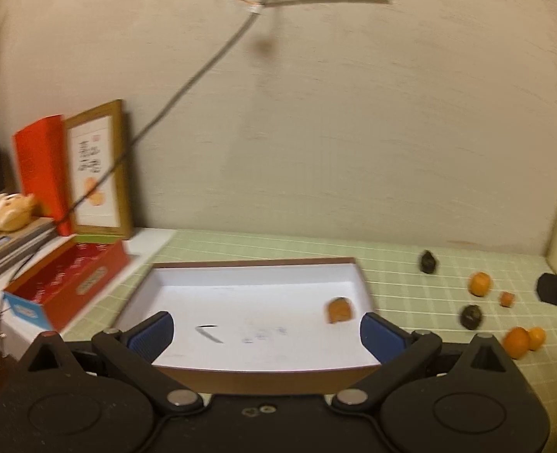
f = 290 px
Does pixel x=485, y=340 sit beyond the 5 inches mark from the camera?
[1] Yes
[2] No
[2]
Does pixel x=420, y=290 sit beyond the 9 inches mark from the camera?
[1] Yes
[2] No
[1]
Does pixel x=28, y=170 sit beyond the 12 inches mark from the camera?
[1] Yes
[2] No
[1]
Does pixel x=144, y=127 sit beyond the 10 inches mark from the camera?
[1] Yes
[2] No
[1]
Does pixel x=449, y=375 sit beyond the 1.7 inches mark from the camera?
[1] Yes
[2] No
[1]
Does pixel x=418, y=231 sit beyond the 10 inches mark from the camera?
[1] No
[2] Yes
[2]
